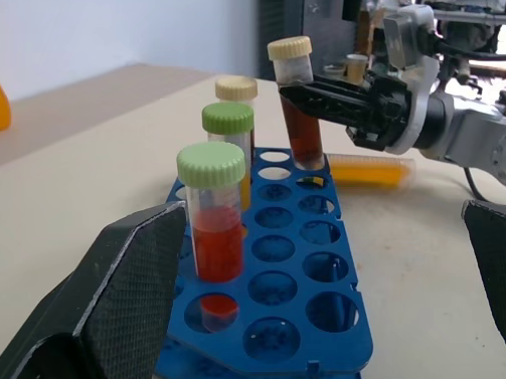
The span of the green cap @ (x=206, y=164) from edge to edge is 33 mm.
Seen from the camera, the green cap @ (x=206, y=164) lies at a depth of 191 mm.
